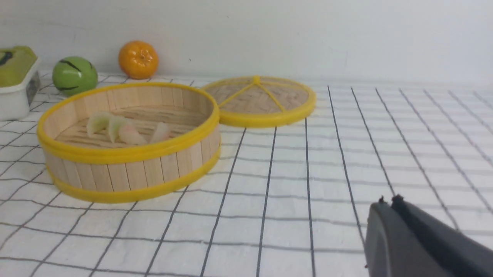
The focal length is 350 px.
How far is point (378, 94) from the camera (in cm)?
69.7
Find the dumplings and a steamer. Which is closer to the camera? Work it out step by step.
Dumplings: at (123, 130), depth ≈ 45.9 cm
Steamer: at (131, 152), depth ≈ 37.2 cm
Depths: 37.2 < 45.9
Closer: steamer
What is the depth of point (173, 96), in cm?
55.8
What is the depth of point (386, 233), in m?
0.09
